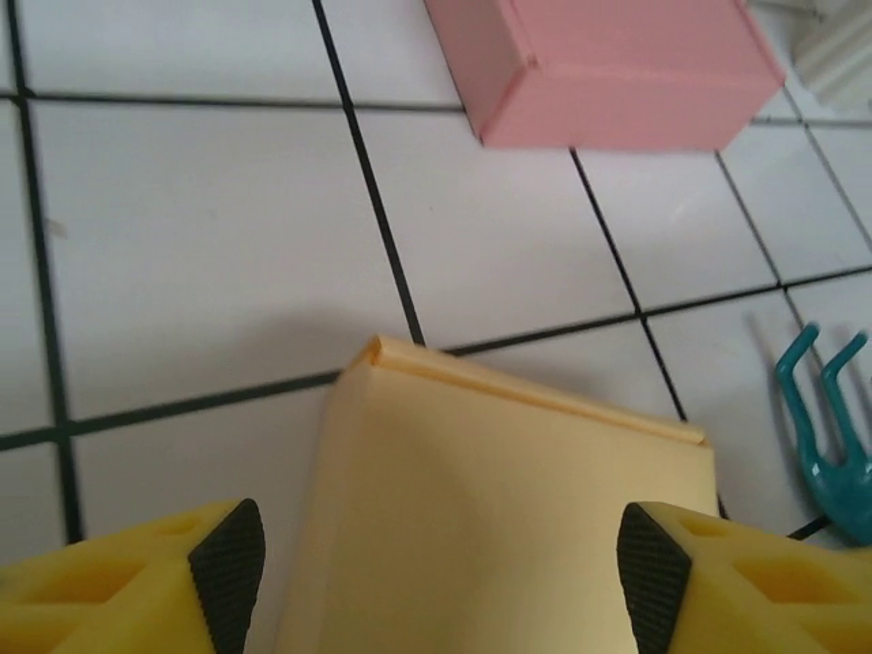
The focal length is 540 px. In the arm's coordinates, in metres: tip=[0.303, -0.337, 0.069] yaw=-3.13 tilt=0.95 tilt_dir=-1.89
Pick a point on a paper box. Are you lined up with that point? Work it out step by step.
Paper box: pixel (473, 487)
Spot straight below the gripper: (382, 535)
Error right in the picture ≈ 0.022 m
Error up in the picture ≈ 0.012 m
Picture right, in the arm's axes = (cos(yaw), sin(yaw)) = (cos(-3.13), sin(-3.13)) = (-1.000, -0.012)
Picture up, in the arm's axes = (-sin(yaw), cos(yaw)) = (0.012, -1.000)
Move = error right * picture right + error up * picture up = 0.022 * (-1.000, -0.012) + 0.012 * (0.012, -1.000) = (-0.022, -0.012) m
Goal = tip + move = (0.303, -0.337) + (-0.022, -0.012) = (0.281, -0.349) m
Length of the move = sqrt((-0.022)^2 + (-0.012)^2) = 0.025 m
Lined up (within 0.02 m)? 0.025 >= 0.02, so no
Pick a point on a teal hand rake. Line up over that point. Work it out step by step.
Teal hand rake: pixel (839, 487)
Spot straight below the gripper: (382, 535)
Error right in the picture ≈ 0.199 m
Error up in the picture ≈ 0.023 m
Picture right, in the arm's axes = (cos(yaw), sin(yaw)) = (cos(-3.13), sin(-3.13)) = (-1.000, -0.012)
Picture up, in the arm's axes = (-sin(yaw), cos(yaw)) = (0.012, -1.000)
Move = error right * picture right + error up * picture up = 0.199 * (-1.000, -0.012) + 0.023 * (0.012, -1.000) = (-0.199, -0.025) m
Goal = tip + move = (0.303, -0.337) + (-0.199, -0.025) = (0.104, -0.362) m
Length of the move = sqrt((-0.199)^2 + (-0.025)^2) = 0.201 m
Already lined up (within 0.02 m)? 0.201 >= 0.02, so no
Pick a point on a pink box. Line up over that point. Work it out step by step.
Pink box: pixel (592, 74)
Spot straight below the gripper: (382, 535)
Error right in the picture ≈ 0.070 m
Error up in the picture ≈ 0.160 m
Picture right, in the arm's axes = (cos(yaw), sin(yaw)) = (cos(-3.13), sin(-3.13)) = (-1.000, -0.012)
Picture up, in the arm's axes = (-sin(yaw), cos(yaw)) = (0.012, -1.000)
Move = error right * picture right + error up * picture up = 0.070 * (-1.000, -0.012) + 0.160 * (0.012, -1.000) = (-0.068, -0.161) m
Goal = tip + move = (0.303, -0.337) + (-0.068, -0.161) = (0.235, -0.498) m
Length of the move = sqrt((-0.068)^2 + (-0.161)^2) = 0.175 m
Already lined up (within 0.02 m)? 0.175 >= 0.02, so no
